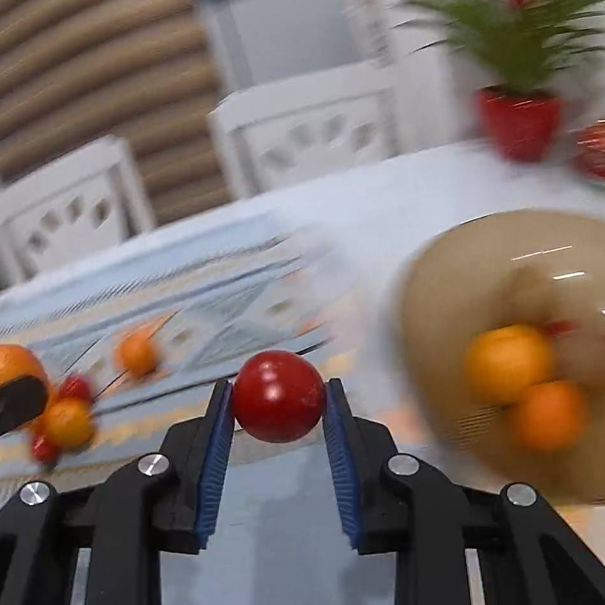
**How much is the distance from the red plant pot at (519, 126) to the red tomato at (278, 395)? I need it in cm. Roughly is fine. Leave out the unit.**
61

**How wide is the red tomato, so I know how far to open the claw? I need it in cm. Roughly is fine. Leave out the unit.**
3

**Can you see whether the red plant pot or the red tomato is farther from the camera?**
red plant pot

